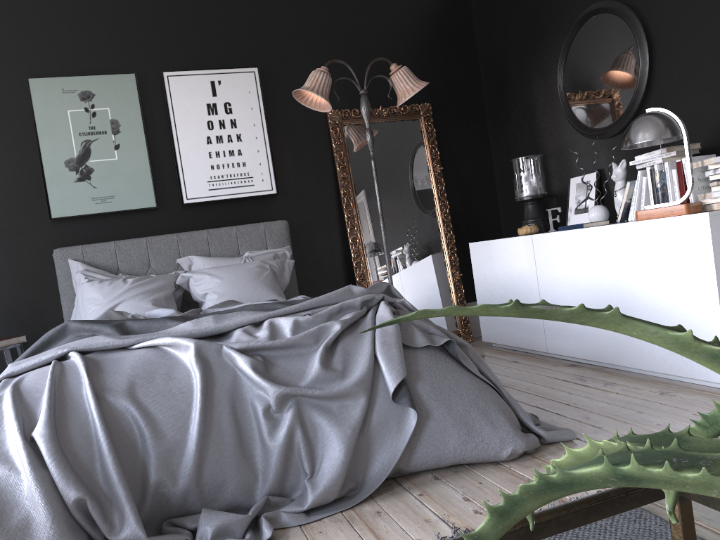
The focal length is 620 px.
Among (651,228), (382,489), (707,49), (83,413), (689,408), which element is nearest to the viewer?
(83,413)

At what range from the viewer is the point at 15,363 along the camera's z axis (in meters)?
2.66

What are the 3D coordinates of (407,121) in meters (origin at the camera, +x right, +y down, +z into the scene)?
(0.43, -1.44, 5.61)

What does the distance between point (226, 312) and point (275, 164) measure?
8.46 feet

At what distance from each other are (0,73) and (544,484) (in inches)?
214

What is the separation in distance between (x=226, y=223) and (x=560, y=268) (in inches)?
105

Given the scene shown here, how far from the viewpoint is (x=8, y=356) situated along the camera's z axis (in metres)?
4.02

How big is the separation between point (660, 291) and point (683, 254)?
263mm

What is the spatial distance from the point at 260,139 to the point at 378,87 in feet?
3.92

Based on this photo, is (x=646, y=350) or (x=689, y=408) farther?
(x=646, y=350)

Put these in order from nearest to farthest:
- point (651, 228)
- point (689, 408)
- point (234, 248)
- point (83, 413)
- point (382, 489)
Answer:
point (83, 413), point (382, 489), point (689, 408), point (651, 228), point (234, 248)

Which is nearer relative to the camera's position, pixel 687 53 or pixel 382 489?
pixel 382 489

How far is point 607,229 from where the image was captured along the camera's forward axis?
3637 millimetres

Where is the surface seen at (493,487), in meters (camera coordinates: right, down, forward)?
(0.49, 0.76, 2.31)

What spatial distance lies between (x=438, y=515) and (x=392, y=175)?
379 centimetres

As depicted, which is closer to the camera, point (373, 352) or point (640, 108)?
point (373, 352)

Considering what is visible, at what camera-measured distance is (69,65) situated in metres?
4.78

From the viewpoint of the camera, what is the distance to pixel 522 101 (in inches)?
210

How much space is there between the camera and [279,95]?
529cm

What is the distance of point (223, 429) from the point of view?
7.73 ft

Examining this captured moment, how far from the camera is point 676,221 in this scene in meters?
3.15

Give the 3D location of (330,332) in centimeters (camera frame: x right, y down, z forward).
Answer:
(-12, 21, 264)

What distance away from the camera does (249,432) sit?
2409 mm
